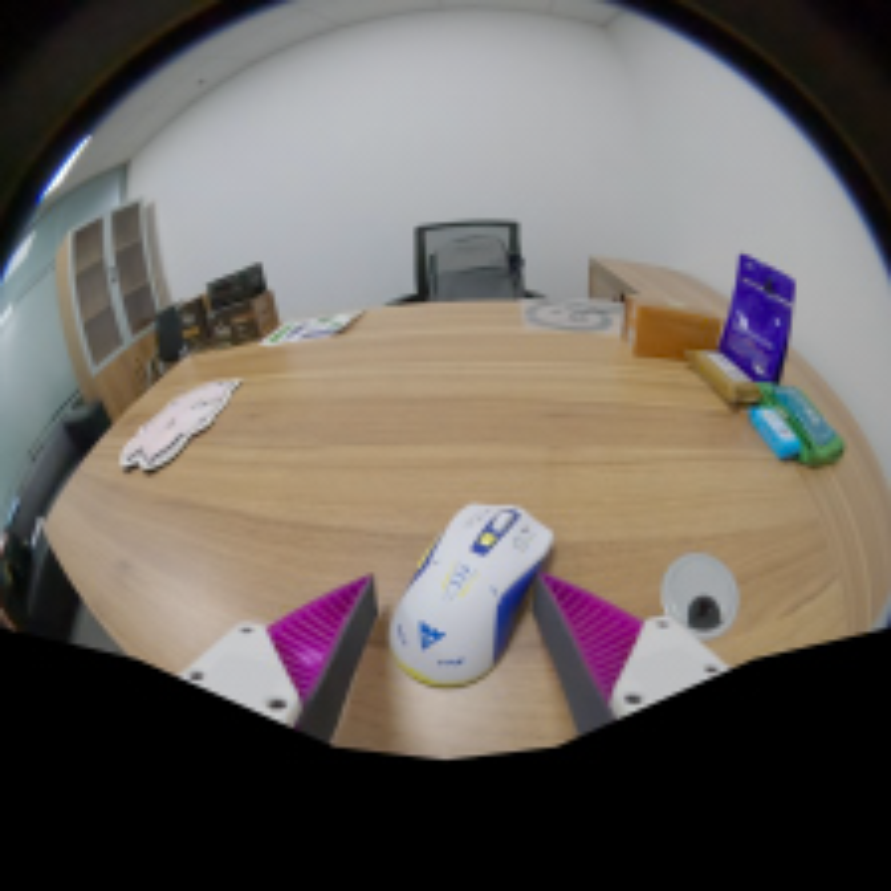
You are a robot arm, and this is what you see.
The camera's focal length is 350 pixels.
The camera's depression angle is 38 degrees.
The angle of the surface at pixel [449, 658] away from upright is 43 degrees.
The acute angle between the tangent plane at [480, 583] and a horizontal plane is 22 degrees.
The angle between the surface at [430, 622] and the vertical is 55 degrees.
